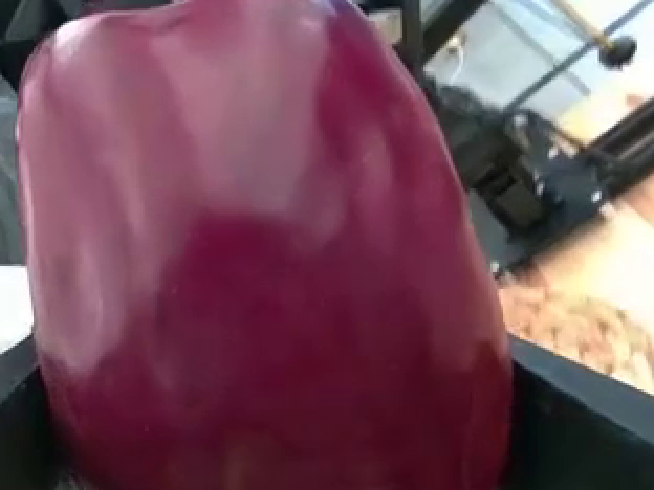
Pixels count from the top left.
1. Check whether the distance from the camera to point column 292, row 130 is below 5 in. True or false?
True
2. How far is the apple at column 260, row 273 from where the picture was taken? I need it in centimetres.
Around 7.1 cm
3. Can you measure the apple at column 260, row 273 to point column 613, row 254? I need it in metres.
Around 0.604 m
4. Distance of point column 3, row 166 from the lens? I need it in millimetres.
Around 110 mm
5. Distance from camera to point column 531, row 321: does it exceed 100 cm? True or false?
False
